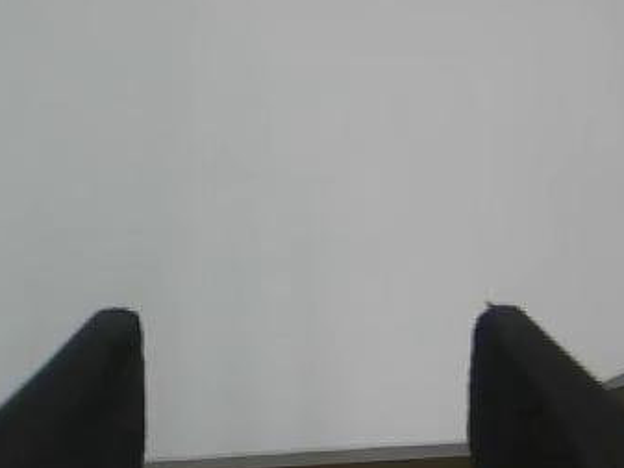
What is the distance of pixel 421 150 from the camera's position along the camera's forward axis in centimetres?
41.6

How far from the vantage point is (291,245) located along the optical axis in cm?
39.0

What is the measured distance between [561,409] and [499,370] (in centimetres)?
1.5

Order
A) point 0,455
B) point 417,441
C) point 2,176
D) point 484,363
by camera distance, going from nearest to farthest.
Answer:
point 0,455
point 484,363
point 417,441
point 2,176

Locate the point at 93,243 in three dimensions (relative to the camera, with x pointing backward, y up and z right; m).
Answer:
(-0.389, -0.004, -0.093)

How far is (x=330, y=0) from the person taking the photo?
1.524 ft

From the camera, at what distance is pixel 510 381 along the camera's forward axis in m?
0.103

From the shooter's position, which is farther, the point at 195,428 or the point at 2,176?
the point at 2,176

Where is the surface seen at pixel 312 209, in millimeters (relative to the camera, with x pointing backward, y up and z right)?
(-399, 11, 0)

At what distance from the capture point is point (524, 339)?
4.27 inches

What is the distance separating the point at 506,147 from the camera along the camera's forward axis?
41.7 cm

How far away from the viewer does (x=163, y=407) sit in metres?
0.353

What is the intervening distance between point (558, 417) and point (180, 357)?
283 mm

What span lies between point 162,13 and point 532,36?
0.189 meters

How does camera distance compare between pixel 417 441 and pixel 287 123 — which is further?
pixel 287 123

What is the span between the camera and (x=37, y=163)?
1.343 feet

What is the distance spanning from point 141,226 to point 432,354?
0.133m

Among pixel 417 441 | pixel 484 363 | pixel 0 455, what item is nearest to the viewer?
pixel 0 455

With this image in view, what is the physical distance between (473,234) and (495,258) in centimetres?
1.4

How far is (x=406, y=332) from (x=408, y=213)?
5.6cm

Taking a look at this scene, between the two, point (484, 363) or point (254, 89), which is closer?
point (484, 363)

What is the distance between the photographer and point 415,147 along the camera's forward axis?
417mm

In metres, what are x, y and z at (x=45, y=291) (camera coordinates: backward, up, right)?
(-0.377, -0.023, -0.109)
